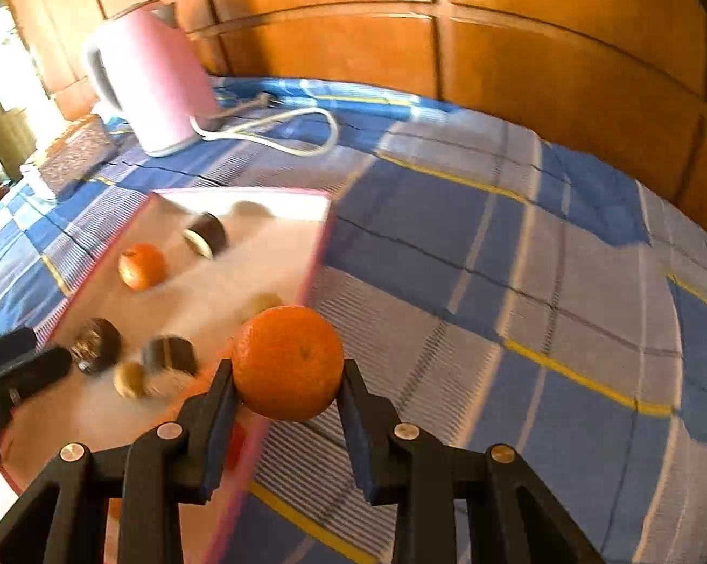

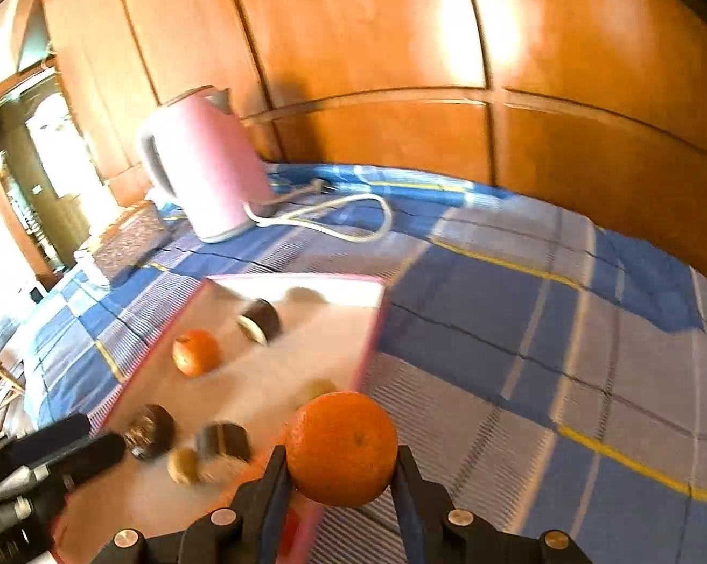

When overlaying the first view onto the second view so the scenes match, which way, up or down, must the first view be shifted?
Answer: Down.
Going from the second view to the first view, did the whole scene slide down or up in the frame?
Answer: Up.
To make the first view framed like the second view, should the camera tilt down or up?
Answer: Up.
